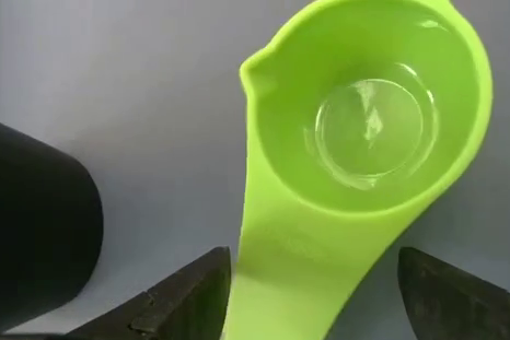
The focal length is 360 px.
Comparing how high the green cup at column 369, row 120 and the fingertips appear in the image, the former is higher.
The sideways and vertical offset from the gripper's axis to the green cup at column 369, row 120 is 1.9 cm to the right and 3.9 cm up.
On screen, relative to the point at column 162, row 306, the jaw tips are higher.
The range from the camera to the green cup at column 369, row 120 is 12.1 cm.
